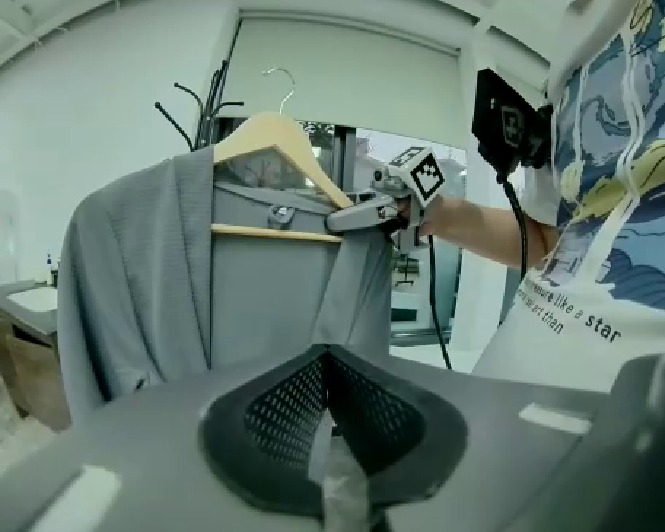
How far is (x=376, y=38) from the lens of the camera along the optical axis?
952 millimetres

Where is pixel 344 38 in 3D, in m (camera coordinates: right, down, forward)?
(0.085, -1.374, 0.933)

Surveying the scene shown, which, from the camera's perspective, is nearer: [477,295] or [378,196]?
[378,196]

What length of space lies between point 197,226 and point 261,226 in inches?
3.14

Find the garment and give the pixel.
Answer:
[159,295]

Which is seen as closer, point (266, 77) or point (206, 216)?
point (206, 216)

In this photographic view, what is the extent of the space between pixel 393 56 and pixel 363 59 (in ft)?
0.669

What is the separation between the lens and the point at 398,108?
105.6cm

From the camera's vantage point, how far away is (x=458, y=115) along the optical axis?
3.625 feet

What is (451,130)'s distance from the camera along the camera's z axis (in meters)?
1.115

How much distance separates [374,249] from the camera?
334 mm

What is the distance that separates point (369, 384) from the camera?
79mm

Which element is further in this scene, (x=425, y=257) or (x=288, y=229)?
(x=425, y=257)

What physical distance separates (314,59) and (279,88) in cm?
28.7

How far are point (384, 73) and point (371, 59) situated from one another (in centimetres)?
12.7

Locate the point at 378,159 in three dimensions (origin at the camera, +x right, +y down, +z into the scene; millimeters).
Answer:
(273, -619, 1181)

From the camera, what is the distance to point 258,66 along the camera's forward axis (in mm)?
921

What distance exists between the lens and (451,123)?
1107 mm
